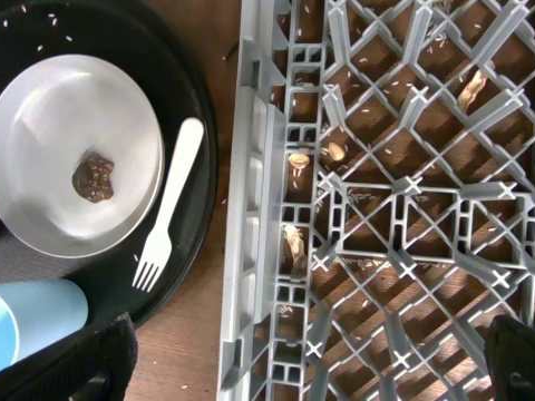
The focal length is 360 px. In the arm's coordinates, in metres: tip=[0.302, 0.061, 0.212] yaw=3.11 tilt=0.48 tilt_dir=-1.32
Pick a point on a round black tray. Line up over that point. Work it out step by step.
Round black tray: at (114, 29)
Where the gripper would land: (343, 251)
Error right in the image ≈ -0.220 m
Error up in the image ≈ 0.206 m
Image right, in the arm's axes = (cos(yaw), sin(yaw)) = (cos(3.11), sin(3.11)) = (-1.000, 0.032)
Image up, in the arm's axes = (-sin(yaw), cos(yaw)) = (-0.032, -1.000)
Move = error right × image right + error up × image up = -0.220 × (-1.000, 0.032) + 0.206 × (-0.032, -1.000) = (0.213, -0.213) m
Target = tip + move = (0.302, 0.061) + (0.213, -0.213) = (0.515, -0.152) m
Distance to move = √(0.213² + (-0.213)²) = 0.301 m
Lined up already (within 0.02 m)? 0.301 ≥ 0.02, so no
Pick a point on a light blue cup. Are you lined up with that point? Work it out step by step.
Light blue cup: at (15, 316)
Where the gripper would land: (343, 251)
Error right in the image ≈ -0.237 m
Error up in the image ≈ -0.047 m
Image right, in the arm's axes = (cos(yaw), sin(yaw)) = (cos(3.11), sin(3.11)) = (-1.000, 0.032)
Image up, in the arm's axes = (-sin(yaw), cos(yaw)) = (-0.032, -1.000)
Move = error right × image right + error up × image up = -0.237 × (-1.000, 0.032) + (-0.047) × (-0.032, -1.000) = (0.239, 0.039) m
Target = tip + move = (0.302, 0.061) + (0.239, 0.039) = (0.541, 0.100) m
Distance to move = √(0.239² + 0.039²) = 0.242 m
Lined up (within 0.02 m)? 0.242 ≥ 0.02, so no
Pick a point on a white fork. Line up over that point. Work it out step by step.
White fork: at (158, 245)
Where the gripper would land: (343, 251)
Error right in the image ≈ -0.167 m
Error up in the image ≈ 0.001 m
Image right, in the arm's axes = (cos(yaw), sin(yaw)) = (cos(3.11), sin(3.11)) = (-1.000, 0.032)
Image up, in the arm's axes = (-sin(yaw), cos(yaw)) = (-0.032, -1.000)
Move = error right × image right + error up × image up = -0.167 × (-1.000, 0.032) + 0.001 × (-0.032, -1.000) = (0.167, -0.006) m
Target = tip + move = (0.302, 0.061) + (0.167, -0.006) = (0.469, 0.055) m
Distance to move = √(0.167² + (-0.006)²) = 0.167 m
Lined up already (within 0.02 m)? 0.167 ≥ 0.02, so no
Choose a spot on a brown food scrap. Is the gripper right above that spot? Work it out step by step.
Brown food scrap: at (91, 176)
Where the gripper would land: (343, 251)
Error right in the image ≈ -0.234 m
Error up in the image ≈ 0.064 m
Image right, in the arm's axes = (cos(yaw), sin(yaw)) = (cos(3.11), sin(3.11)) = (-1.000, 0.032)
Image up, in the arm's axes = (-sin(yaw), cos(yaw)) = (-0.032, -1.000)
Move = error right × image right + error up × image up = -0.234 × (-1.000, 0.032) + 0.064 × (-0.032, -1.000) = (0.232, -0.071) m
Target = tip + move = (0.302, 0.061) + (0.232, -0.071) = (0.534, -0.010) m
Distance to move = √(0.232² + (-0.071)²) = 0.243 m
Lined up (within 0.02 m)? 0.243 ≥ 0.02, so no
